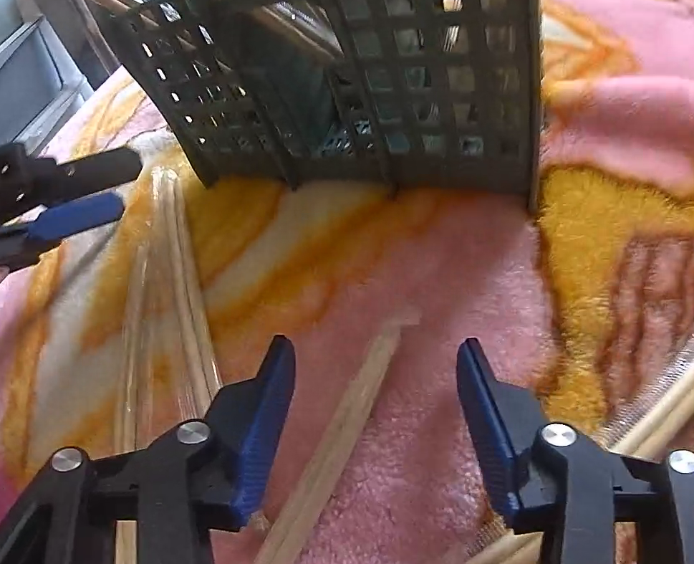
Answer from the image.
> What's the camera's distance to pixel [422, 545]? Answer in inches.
approximately 4.1 inches
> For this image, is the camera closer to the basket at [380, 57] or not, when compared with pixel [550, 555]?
no
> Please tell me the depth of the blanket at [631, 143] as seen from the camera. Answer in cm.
approximately 15.4 centimetres
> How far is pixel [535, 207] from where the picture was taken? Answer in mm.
approximately 152 millimetres
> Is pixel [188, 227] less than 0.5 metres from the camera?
yes
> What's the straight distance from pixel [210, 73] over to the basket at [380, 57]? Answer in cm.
approximately 7.6 centimetres
